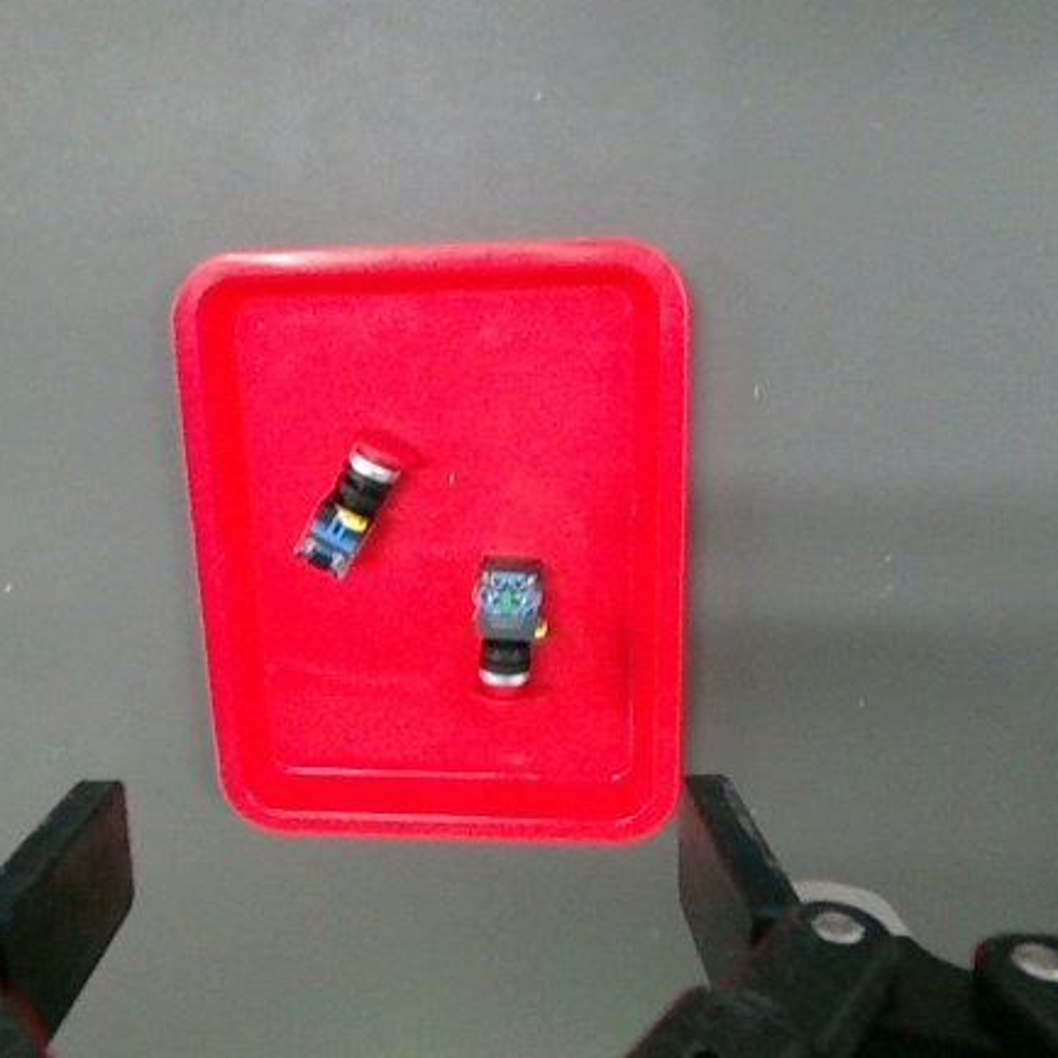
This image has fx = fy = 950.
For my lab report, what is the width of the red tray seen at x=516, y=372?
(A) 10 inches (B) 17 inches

A

